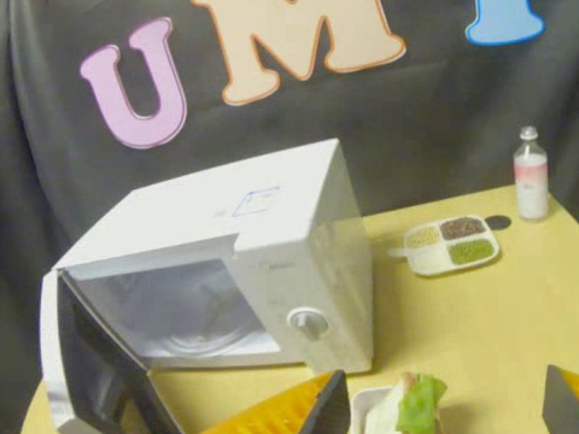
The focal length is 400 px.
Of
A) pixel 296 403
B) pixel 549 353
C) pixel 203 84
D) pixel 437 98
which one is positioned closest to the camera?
pixel 296 403

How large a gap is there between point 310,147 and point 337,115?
0.543 ft

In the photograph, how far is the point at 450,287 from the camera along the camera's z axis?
53.1 centimetres

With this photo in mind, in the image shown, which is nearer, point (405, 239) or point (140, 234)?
point (140, 234)

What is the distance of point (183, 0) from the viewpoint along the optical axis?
633 millimetres

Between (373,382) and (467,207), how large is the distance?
459mm

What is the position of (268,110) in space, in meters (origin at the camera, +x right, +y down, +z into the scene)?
(-0.052, -0.231, 0.731)

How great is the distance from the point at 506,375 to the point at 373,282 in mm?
290

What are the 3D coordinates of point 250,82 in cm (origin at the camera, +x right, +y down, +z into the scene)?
(-9.3, -28.6, 70.6)

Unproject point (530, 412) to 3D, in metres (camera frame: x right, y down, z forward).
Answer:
(0.228, 0.242, 0.297)

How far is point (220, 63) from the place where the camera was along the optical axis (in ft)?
2.27

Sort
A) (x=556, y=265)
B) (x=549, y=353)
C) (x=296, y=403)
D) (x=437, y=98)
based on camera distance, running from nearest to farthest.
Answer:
1. (x=296, y=403)
2. (x=549, y=353)
3. (x=556, y=265)
4. (x=437, y=98)

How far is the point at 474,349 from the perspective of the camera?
1.353 ft

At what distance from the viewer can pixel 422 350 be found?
451 mm

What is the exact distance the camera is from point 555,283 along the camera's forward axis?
44.0 cm

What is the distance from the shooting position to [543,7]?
50.2cm

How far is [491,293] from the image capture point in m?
0.48

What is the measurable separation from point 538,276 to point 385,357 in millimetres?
263

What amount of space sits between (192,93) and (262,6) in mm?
234

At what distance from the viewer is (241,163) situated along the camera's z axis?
2.029ft

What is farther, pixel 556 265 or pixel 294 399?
pixel 556 265

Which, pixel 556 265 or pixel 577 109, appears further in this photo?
pixel 577 109

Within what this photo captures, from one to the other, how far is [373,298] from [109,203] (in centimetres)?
70.4
